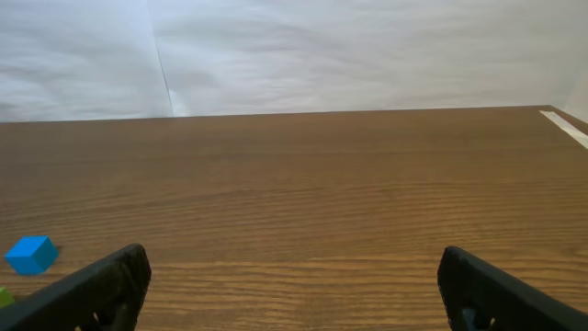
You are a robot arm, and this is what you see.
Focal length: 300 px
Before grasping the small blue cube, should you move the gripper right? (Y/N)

N

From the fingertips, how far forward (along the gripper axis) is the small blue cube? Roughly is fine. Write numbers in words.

One hundred forty-two millimetres

